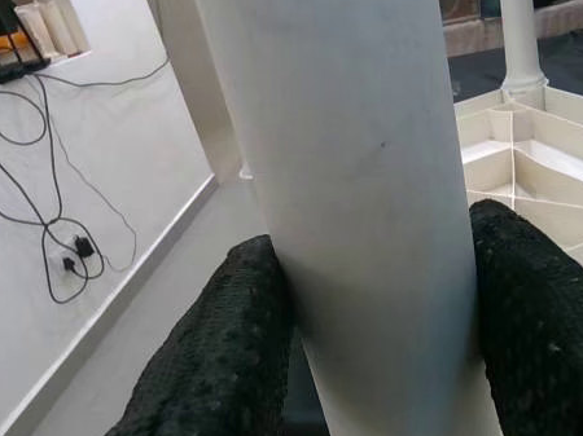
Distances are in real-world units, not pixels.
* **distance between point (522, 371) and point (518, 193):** 39.2 cm.
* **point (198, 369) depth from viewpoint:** 6.3 cm.
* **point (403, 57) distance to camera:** 6.7 cm.
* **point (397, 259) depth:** 7.4 cm.
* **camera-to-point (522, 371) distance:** 6.5 cm.
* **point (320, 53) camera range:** 6.6 cm.
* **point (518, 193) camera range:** 42.1 cm.
